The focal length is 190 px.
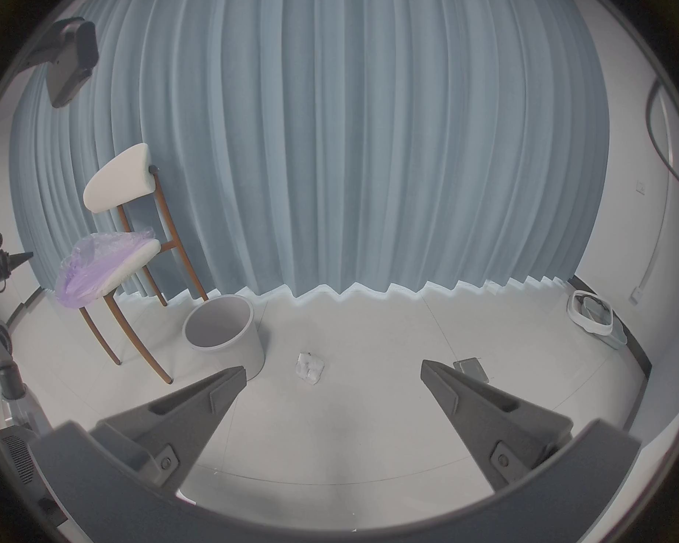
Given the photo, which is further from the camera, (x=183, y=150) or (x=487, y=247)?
(x=487, y=247)

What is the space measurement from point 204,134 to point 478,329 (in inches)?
54.97

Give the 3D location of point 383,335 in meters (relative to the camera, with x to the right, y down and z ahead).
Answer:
(0.179, 0.258, 0.729)

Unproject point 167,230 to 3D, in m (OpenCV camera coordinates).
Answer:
(-0.773, -0.190, 0.658)

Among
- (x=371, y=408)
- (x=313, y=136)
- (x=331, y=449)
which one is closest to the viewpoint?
(x=331, y=449)

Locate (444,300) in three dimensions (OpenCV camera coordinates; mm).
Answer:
(529, 144, 874)

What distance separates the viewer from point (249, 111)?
515mm

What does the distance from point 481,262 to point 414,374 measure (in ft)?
2.264

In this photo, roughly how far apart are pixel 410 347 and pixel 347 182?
66.1 centimetres

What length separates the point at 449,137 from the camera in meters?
0.550

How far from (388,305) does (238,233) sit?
2.430 feet

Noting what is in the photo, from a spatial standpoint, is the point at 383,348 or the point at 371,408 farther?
the point at 383,348

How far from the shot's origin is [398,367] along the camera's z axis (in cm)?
60.9

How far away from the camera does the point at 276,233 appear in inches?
32.05

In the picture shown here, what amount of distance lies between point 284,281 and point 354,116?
80.4 cm

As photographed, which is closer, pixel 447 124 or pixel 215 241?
pixel 447 124

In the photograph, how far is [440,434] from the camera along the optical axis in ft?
1.325

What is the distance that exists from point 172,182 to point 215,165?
0.219 meters

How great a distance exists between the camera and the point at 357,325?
0.775m

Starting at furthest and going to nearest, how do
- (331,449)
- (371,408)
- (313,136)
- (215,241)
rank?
(215,241)
(313,136)
(371,408)
(331,449)

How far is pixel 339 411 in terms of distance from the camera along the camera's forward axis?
0.492 metres

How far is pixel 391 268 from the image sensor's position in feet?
2.879

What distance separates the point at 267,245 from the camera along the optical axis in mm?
831
